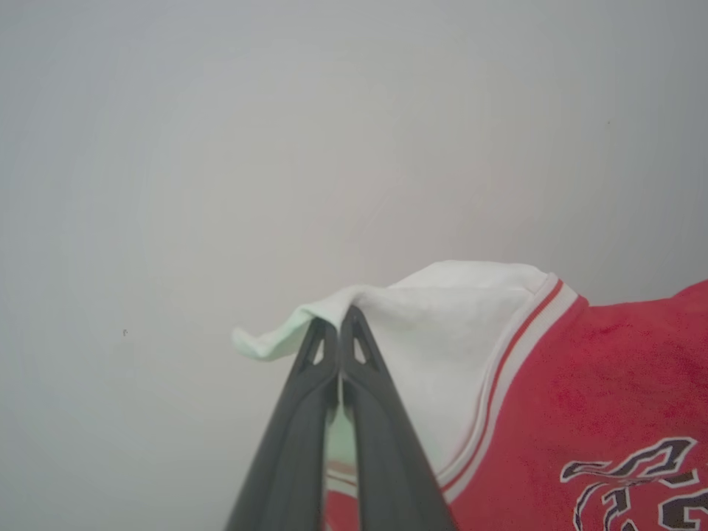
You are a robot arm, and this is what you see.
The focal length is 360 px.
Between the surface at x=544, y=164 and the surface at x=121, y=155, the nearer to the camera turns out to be the surface at x=121, y=155.
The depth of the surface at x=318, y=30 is 0.333 m.
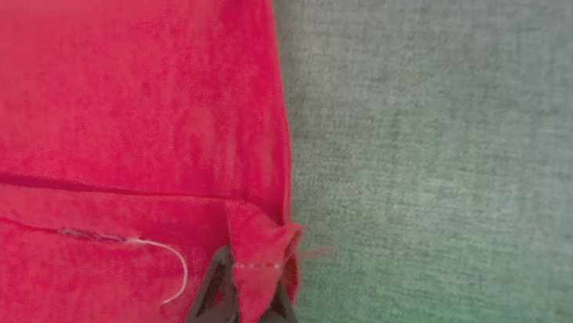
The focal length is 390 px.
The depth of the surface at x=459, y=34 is 0.106 m.
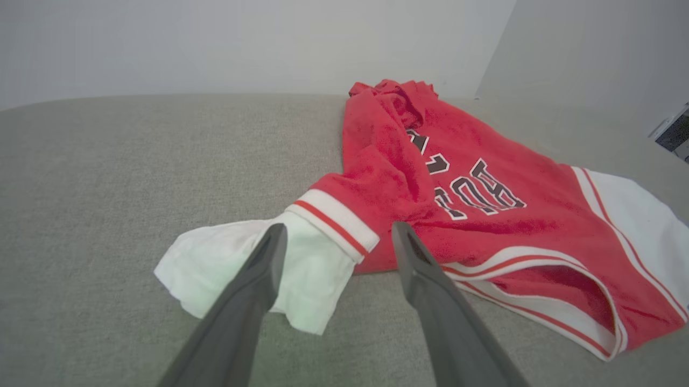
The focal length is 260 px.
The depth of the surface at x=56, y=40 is 0.377 m.
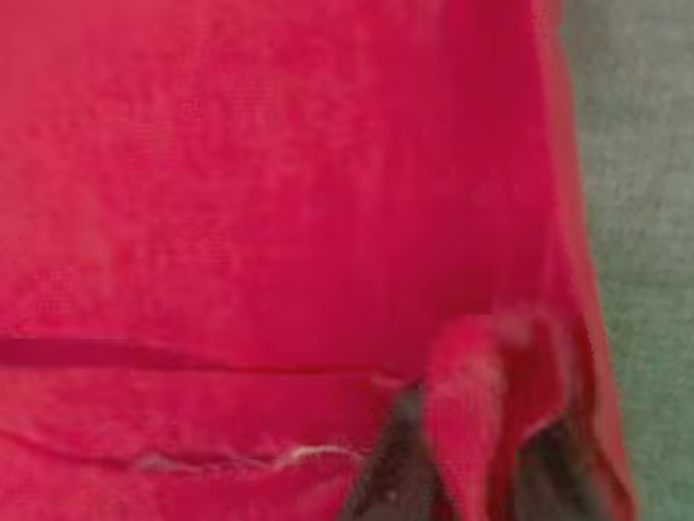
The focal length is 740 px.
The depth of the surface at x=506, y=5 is 0.087 m.
